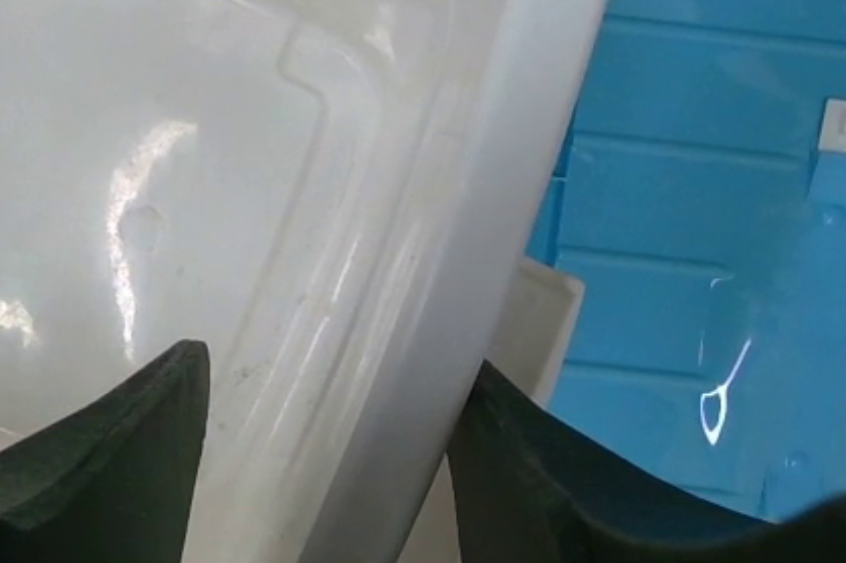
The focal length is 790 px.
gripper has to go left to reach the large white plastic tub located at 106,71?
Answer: yes
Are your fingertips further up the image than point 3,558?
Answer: yes
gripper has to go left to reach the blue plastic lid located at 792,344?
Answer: no
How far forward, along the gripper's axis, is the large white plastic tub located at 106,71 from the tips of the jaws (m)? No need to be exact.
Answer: 0.15 m
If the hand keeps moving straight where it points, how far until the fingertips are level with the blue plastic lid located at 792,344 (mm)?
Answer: 81 mm
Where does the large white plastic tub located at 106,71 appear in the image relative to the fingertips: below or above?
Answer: above
